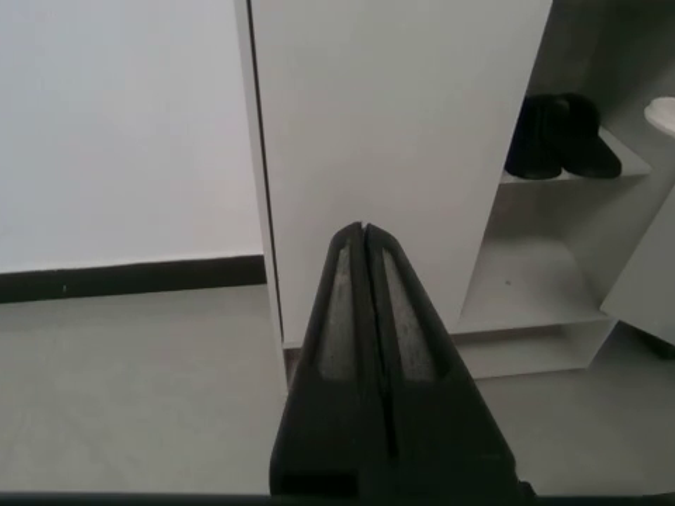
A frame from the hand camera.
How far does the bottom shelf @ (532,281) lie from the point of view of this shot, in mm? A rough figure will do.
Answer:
840
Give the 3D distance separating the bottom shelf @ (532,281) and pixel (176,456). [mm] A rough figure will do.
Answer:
691
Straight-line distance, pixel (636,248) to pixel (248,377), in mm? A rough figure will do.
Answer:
687
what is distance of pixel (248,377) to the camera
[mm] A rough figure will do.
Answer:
860
